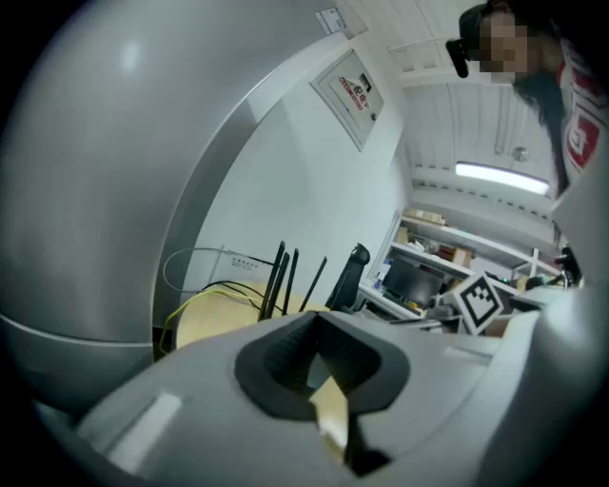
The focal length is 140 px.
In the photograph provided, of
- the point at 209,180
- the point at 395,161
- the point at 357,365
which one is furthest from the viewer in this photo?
the point at 395,161

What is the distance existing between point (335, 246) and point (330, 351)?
2.548 ft

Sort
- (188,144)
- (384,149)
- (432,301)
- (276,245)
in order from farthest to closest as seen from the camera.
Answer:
(384,149) → (276,245) → (432,301) → (188,144)

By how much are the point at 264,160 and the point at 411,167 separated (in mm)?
2526

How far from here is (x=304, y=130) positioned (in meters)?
0.51

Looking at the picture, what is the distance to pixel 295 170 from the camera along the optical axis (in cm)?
54.6

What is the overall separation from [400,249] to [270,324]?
2.12 meters

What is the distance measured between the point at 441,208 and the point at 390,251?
48.00 inches

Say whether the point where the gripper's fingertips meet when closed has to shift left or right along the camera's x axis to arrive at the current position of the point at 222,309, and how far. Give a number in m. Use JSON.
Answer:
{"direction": "left", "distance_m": 0.220}

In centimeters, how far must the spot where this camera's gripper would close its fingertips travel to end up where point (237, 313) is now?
31.1

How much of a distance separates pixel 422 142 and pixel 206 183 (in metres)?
2.39

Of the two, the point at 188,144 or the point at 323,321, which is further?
the point at 188,144

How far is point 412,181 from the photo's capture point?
203.9 cm

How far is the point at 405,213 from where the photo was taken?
1.72m

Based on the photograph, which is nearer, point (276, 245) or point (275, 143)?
point (275, 143)

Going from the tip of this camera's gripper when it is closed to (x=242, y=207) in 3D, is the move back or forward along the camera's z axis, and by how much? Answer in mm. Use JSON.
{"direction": "forward", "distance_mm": 363}

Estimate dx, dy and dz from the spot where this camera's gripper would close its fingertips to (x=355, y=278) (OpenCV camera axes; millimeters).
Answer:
(417, 279, 1139)

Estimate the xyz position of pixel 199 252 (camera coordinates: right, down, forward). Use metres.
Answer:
(-0.377, 0.037, 0.426)

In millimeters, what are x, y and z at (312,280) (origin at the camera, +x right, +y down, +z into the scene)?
(23, 223, 816)

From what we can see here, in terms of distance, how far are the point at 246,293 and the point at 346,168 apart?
74.1cm

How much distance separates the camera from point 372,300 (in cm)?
143.9

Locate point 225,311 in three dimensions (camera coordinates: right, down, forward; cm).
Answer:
(-20.3, 17.2, 30.5)

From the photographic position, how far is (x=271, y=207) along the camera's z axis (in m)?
0.54

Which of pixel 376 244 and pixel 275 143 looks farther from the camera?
pixel 376 244

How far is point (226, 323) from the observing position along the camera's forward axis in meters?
0.27

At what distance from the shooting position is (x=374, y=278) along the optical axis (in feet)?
5.28

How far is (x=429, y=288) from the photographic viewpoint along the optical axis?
48.45 inches
